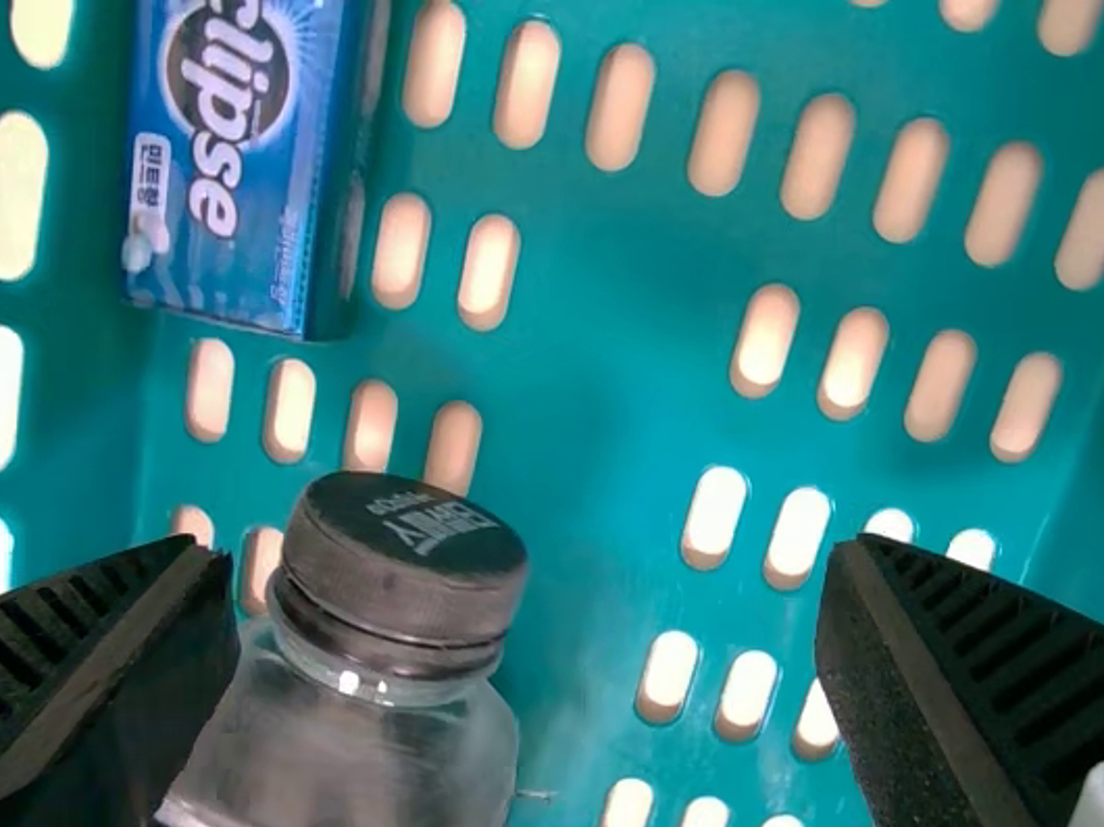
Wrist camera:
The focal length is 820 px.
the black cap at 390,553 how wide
The true width of the black cap at 390,553 is 3.8 centimeters.
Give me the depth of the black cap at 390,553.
The black cap at 390,553 is at a depth of 12.2 centimeters.
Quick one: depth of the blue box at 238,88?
The camera is separated from the blue box at 238,88 by 13.3 centimeters.
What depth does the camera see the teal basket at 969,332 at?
The distance between the lens and the teal basket at 969,332 is 15.8 centimeters.
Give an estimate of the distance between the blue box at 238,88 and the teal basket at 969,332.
In the real scene, the blue box at 238,88 and the teal basket at 969,332 are separated by 14.0 centimeters, point to point.
